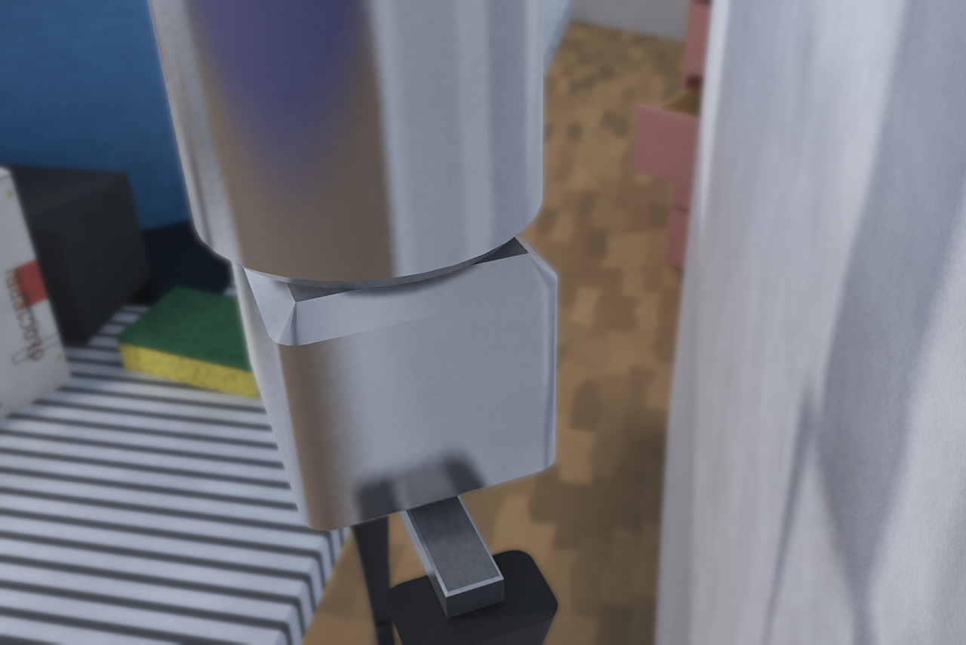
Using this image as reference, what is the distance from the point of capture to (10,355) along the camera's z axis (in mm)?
599

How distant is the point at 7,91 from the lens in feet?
2.368

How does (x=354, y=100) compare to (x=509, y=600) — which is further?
(x=509, y=600)

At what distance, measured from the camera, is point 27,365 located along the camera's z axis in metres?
0.611

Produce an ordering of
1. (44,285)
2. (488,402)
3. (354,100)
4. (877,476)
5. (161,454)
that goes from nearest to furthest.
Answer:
(354,100) < (488,402) < (877,476) < (161,454) < (44,285)

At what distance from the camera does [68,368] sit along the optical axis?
635 millimetres

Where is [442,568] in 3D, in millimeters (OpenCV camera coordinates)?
(-7, 41, 162)

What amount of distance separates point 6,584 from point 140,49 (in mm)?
427

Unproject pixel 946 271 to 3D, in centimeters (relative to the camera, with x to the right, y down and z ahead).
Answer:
(7.3, -0.8, 15.3)

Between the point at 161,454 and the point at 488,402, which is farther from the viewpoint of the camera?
the point at 161,454

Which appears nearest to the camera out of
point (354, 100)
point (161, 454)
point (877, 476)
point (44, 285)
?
point (354, 100)

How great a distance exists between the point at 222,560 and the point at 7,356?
208 mm

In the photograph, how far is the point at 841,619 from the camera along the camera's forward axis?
8.10 inches

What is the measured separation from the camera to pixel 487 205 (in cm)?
14.6

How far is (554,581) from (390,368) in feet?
4.767

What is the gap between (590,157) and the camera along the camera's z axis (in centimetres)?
295.4

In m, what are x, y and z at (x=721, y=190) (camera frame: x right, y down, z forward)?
(0.193, -0.107, 0.794)

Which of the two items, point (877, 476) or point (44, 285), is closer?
point (877, 476)

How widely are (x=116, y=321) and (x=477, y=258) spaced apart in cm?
61.1

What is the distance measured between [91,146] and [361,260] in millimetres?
701

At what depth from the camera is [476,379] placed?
15.9 cm

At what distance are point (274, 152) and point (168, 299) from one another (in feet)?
1.868

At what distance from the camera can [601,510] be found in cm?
167.5
